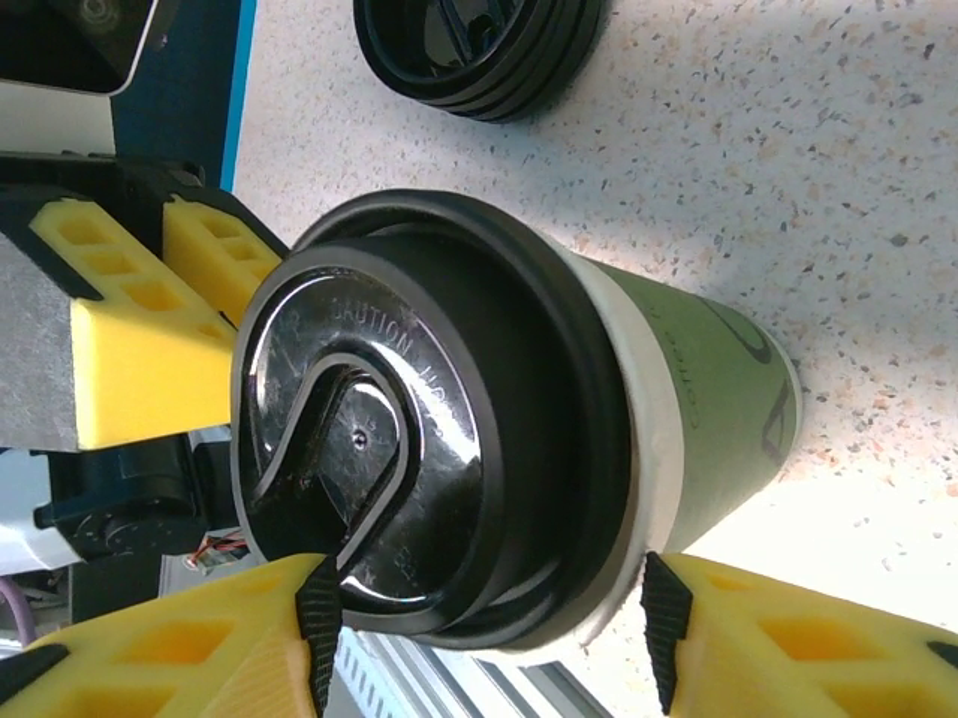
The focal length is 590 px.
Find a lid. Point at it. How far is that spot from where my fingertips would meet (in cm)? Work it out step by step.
Where the fingertips would meet: at (489, 582), depth ≈ 9.3 cm
Lid: at (413, 445), depth ≈ 9.2 cm
Forward = object depth - fingertip depth = 9.2 - 9.3 = -0.1 cm
Right of the fingertips ≈ -1.2 cm
Down from the fingertips ≈ -2.2 cm
Straight-line distance = √(forward² + right² + down²) = √((-0.1)² + (-1.2)² + (-2.2)²) = 2.5 cm
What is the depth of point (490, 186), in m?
0.28
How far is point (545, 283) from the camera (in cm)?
9.1
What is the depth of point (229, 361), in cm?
12.6
